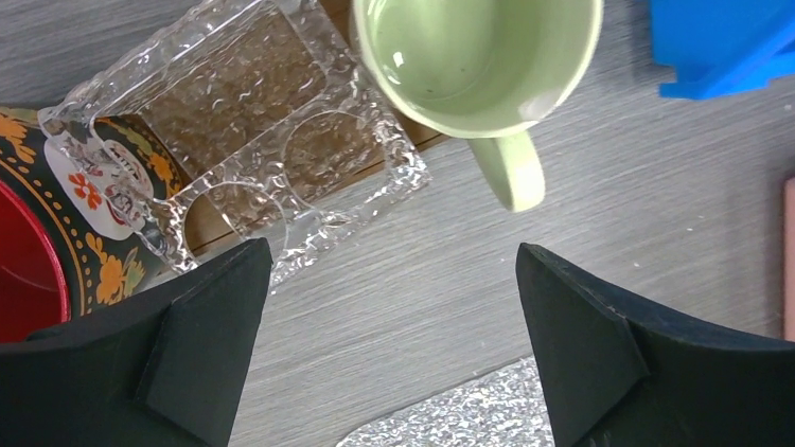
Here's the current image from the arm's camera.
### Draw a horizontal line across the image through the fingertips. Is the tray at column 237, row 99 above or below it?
above

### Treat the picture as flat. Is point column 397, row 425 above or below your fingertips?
below

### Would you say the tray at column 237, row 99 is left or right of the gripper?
left

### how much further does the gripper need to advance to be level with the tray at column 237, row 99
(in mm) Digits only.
55

